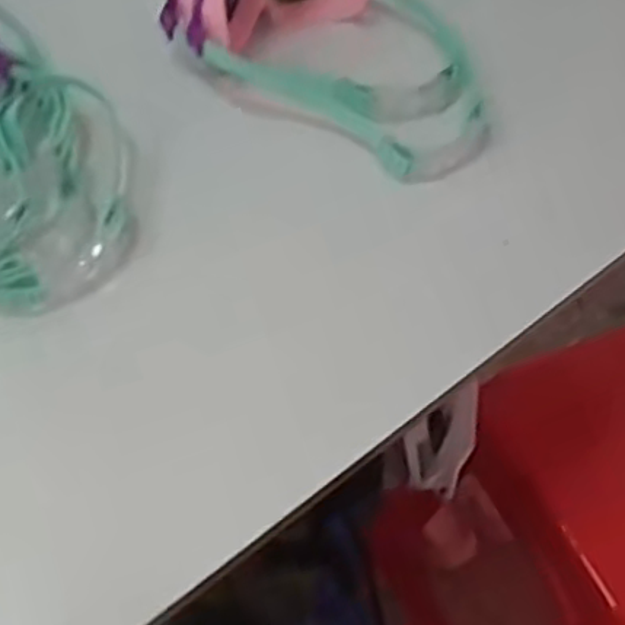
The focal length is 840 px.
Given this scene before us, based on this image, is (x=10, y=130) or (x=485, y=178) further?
(x=485, y=178)

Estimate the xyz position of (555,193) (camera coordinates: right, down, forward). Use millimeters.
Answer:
(293, -144, 1029)

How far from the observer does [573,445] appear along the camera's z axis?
0.816 meters

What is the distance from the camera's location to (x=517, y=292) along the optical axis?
106.5cm

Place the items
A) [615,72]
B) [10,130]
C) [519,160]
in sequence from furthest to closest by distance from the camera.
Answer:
[519,160]
[615,72]
[10,130]

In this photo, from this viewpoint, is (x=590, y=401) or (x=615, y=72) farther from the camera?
(x=615, y=72)

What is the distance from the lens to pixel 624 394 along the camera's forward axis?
80.3 centimetres

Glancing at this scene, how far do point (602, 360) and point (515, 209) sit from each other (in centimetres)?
28.5

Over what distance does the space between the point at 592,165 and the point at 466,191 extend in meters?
0.149

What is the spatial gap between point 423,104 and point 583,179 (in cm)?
53.5

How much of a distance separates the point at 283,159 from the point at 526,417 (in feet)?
1.313

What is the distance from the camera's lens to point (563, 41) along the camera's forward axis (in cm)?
92.0

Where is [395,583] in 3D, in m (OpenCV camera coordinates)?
(0.104, 0.340, 1.046)

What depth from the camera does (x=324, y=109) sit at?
20.63 inches

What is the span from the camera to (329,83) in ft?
1.753

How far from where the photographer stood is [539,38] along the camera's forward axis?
93.3 centimetres

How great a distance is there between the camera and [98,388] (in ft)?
3.154

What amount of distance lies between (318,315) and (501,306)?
23.6 centimetres

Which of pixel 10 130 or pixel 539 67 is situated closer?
pixel 10 130

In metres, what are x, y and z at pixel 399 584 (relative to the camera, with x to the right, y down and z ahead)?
(0.109, 0.341, 1.045)

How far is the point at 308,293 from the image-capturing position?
3.296 feet

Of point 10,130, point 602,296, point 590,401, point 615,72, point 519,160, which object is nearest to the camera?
point 10,130

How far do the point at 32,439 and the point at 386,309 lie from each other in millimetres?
439
